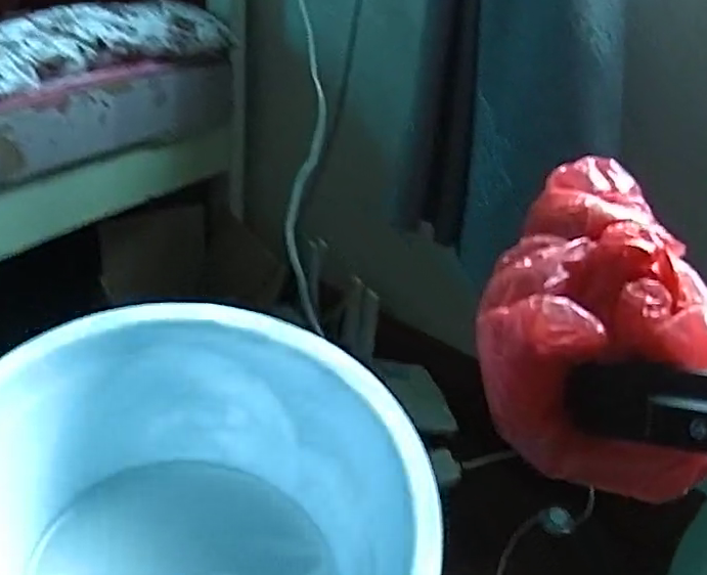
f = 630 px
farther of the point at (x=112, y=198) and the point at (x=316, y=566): the point at (x=112, y=198)
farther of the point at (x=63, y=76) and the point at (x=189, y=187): the point at (x=189, y=187)
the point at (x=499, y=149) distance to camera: 66.2 cm
